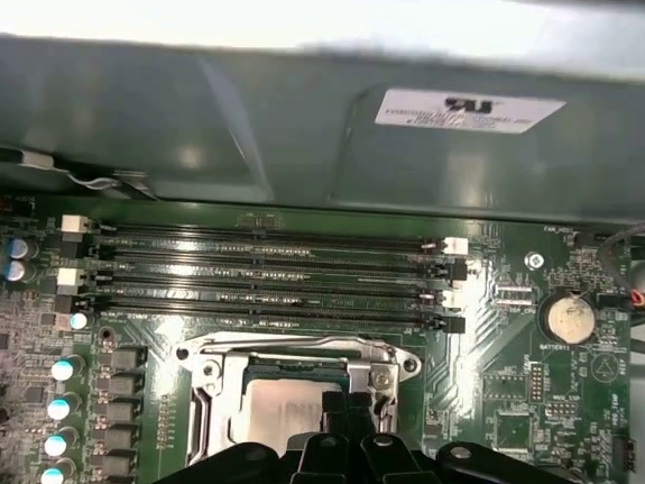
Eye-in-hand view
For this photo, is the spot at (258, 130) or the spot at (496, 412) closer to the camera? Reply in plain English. The nearer one is the spot at (258, 130).
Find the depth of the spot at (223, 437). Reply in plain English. Approximately 17.4 cm.
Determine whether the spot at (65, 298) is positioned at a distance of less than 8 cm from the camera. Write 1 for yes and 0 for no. 0
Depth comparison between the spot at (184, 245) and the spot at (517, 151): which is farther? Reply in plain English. That's the spot at (184, 245).
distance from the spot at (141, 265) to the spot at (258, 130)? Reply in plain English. My estimate is 10.9 cm.
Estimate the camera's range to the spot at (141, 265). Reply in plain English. About 18.2 cm.
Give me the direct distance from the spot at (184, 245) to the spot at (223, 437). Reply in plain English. Roughly 7.8 cm in a straight line.
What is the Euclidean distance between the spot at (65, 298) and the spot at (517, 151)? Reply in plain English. I'd say 15.8 cm.
